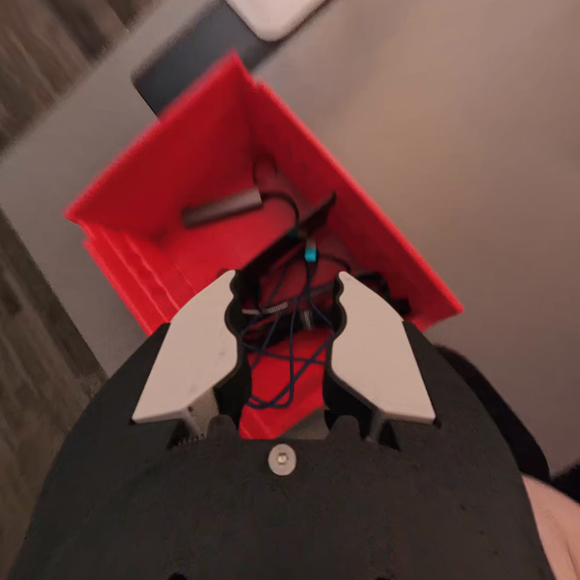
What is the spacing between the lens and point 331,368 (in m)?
0.074

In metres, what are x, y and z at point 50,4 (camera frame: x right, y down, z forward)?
(-1.235, -1.470, 1.254)

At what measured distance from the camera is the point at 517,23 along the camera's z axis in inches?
10.50

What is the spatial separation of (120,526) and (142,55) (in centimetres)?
50.1

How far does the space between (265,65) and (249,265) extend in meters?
0.276

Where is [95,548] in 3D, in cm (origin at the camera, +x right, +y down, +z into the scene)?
(-3.1, 4.2, 3.9)

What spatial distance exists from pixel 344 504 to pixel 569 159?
1.298ft

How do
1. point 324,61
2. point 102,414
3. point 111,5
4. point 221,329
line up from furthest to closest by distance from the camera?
point 111,5 → point 324,61 → point 221,329 → point 102,414

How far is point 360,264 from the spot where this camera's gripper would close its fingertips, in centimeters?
16.3

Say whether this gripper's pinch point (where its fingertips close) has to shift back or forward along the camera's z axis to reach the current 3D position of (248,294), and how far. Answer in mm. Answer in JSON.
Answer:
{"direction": "forward", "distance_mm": 145}

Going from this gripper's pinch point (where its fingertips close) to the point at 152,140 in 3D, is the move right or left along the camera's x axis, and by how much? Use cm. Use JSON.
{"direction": "left", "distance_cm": 12.4}

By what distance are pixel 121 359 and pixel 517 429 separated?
0.466 meters

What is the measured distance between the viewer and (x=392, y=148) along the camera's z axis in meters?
0.284

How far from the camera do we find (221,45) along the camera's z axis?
319mm

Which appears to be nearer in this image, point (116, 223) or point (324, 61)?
point (116, 223)

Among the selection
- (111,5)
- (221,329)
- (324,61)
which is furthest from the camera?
(111,5)

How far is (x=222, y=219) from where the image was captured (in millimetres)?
309

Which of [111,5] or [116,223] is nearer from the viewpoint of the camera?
[116,223]

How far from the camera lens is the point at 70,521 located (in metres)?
0.045

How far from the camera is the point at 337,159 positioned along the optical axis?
29.3cm

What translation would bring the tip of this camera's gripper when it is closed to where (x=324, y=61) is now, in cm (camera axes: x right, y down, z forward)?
(4.3, -27.2, 15.5)

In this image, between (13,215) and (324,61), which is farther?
(13,215)

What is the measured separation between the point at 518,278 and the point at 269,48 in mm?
404

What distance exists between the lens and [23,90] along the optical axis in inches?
49.93

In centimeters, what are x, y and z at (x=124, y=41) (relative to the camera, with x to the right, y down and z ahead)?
(-23.3, -34.9, 34.2)

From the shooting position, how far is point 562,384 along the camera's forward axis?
0.831 feet

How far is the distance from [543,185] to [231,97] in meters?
0.335
